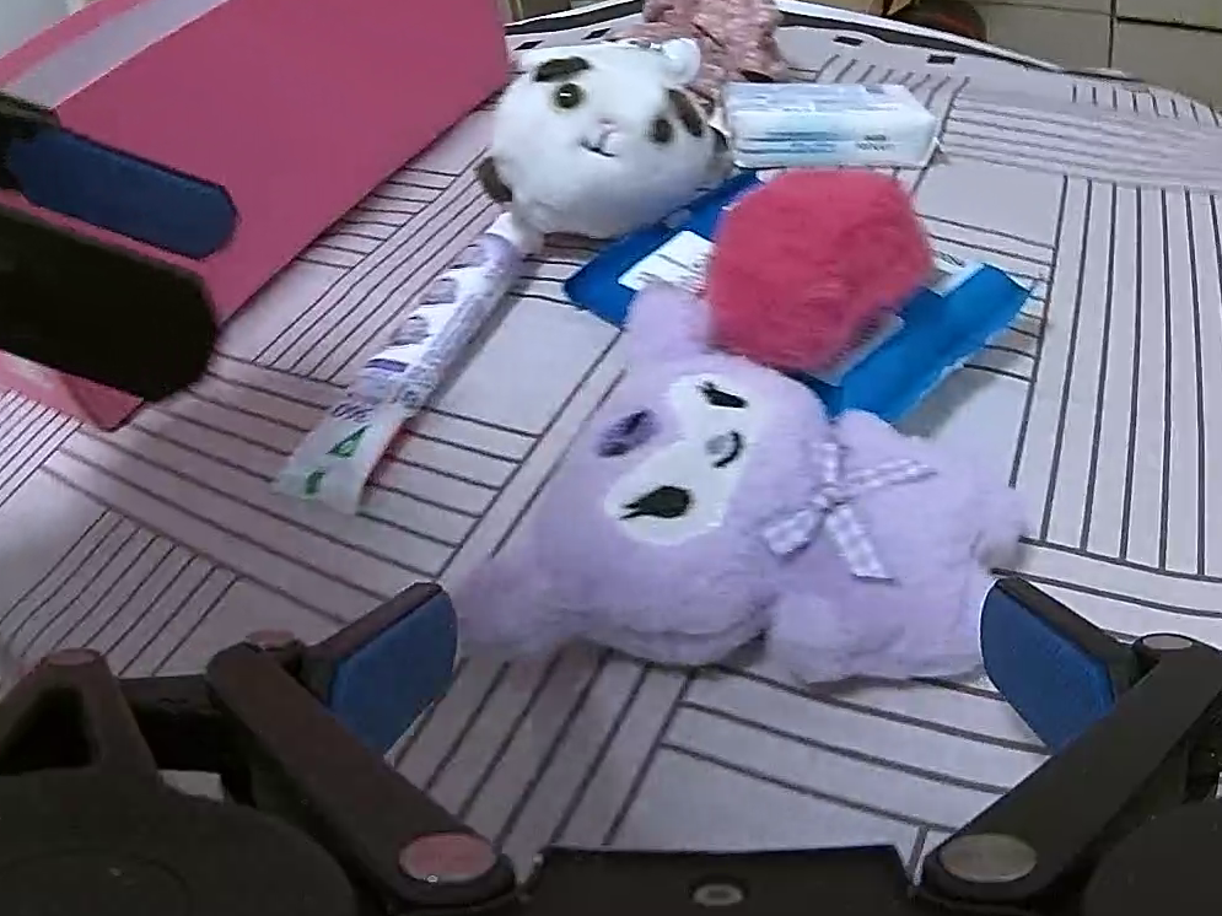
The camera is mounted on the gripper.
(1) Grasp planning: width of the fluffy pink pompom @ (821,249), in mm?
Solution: 59 millimeters
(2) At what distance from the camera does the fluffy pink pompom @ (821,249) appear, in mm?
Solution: 212 millimeters
